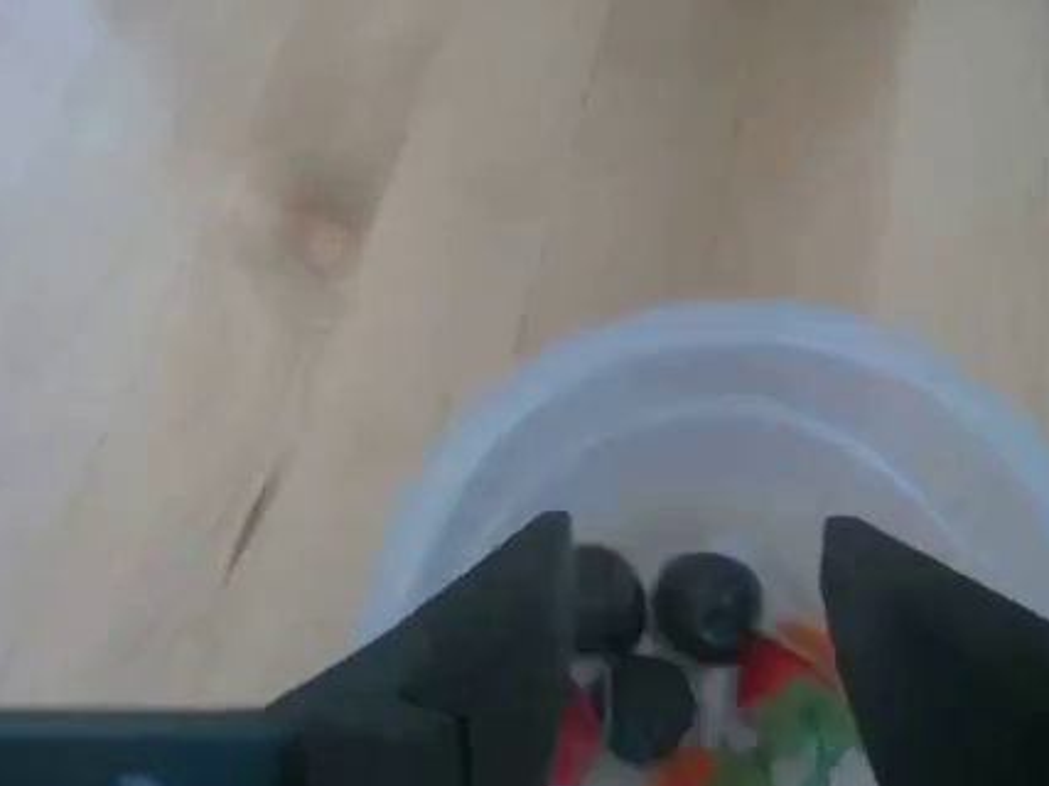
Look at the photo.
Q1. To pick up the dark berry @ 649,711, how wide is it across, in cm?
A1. approx. 1.7 cm

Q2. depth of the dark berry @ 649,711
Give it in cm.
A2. approx. 15.1 cm

